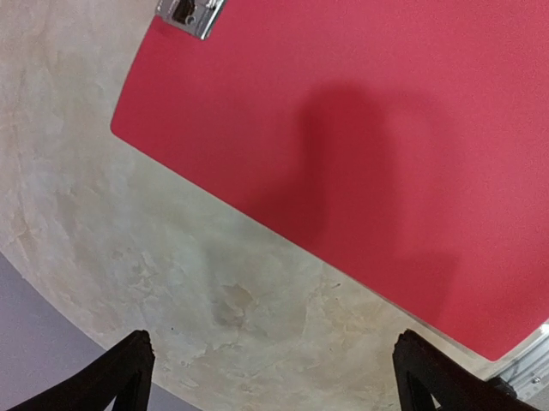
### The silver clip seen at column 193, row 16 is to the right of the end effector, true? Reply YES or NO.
NO.

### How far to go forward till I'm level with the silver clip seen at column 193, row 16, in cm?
8.0

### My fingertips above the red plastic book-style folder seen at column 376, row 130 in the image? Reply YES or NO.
NO.

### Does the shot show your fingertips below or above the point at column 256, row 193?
Below.

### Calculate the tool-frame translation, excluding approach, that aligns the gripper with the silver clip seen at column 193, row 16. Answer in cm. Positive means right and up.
-3.8, 11.8

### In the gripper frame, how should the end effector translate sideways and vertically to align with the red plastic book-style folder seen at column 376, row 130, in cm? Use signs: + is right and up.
4.7, 6.4

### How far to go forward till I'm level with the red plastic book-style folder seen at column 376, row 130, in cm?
6.6

